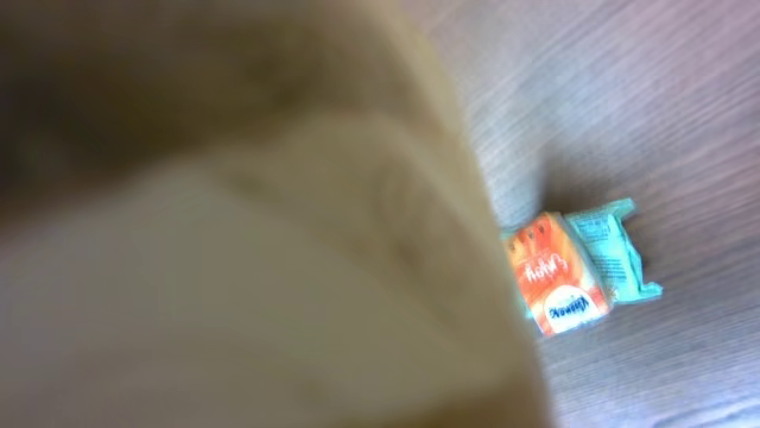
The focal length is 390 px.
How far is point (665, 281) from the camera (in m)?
0.277
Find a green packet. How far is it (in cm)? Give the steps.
Pixel: (595, 224)
Edges: (597, 206), (628, 304)
Apparent size = √((628 − 597)² + (304 − 206)²) = 103 px
True size ≈ 7.1 cm
Distance from the camera = focal length × true size ÷ apparent size = 390 × 7.1 ÷ 103 = 26.9 cm
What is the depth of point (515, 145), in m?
0.328
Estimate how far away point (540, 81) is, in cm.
31.4
